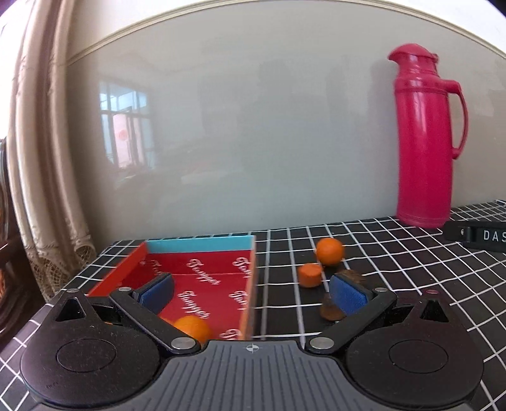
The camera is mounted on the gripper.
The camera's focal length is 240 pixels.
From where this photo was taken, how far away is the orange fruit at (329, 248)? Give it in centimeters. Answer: That's 30.6cm.
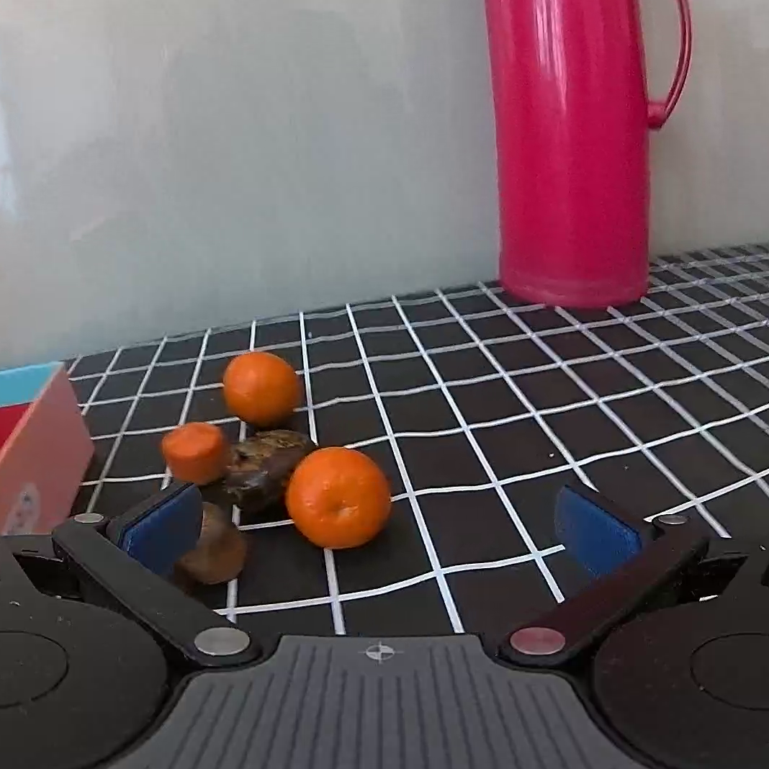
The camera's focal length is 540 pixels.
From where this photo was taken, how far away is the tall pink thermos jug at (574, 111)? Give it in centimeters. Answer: That's 34.3cm.
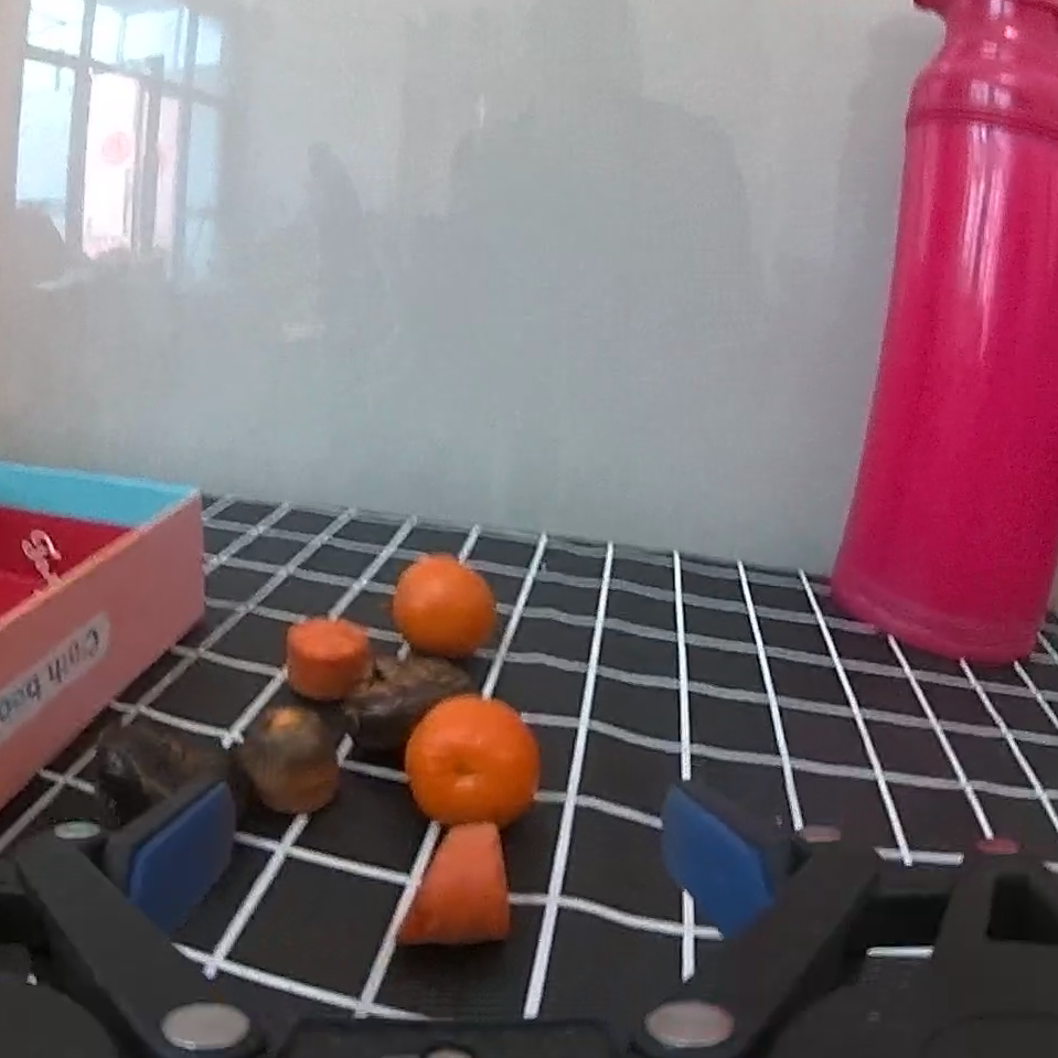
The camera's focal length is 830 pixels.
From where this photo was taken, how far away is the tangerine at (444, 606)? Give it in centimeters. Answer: That's 31.4cm.
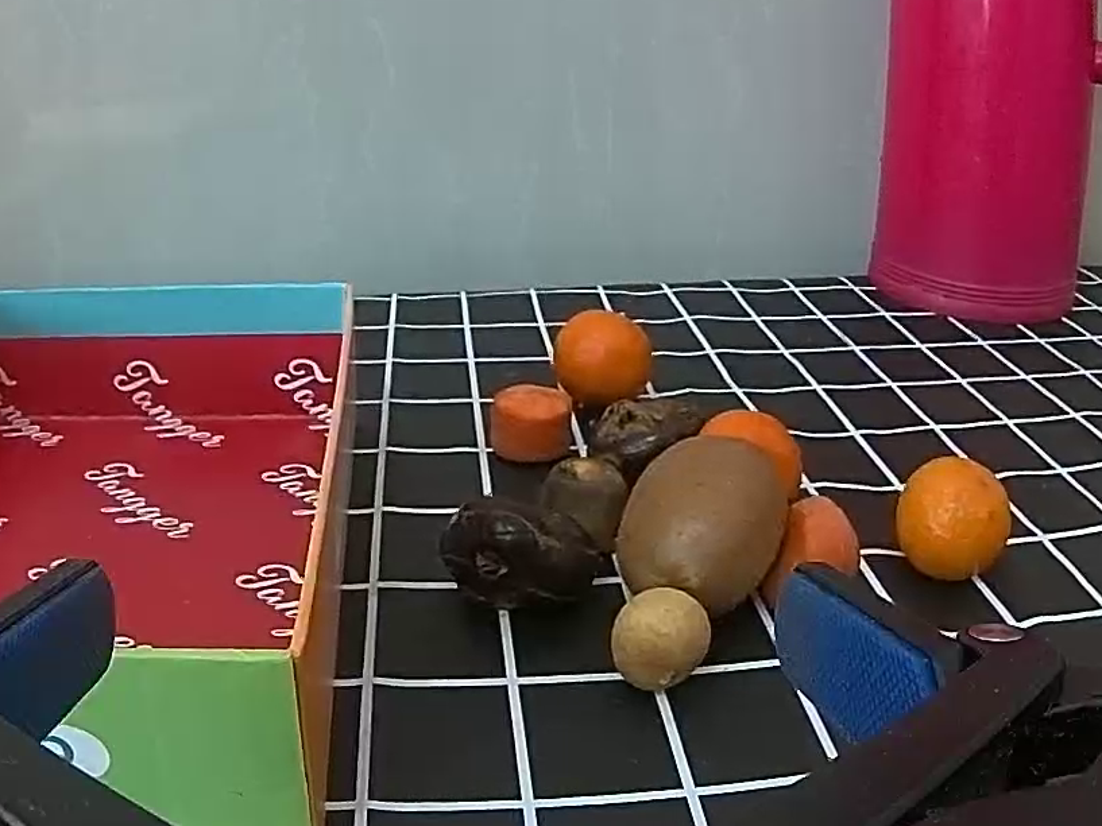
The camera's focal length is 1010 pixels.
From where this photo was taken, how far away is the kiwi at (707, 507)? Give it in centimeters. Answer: That's 26.8cm.
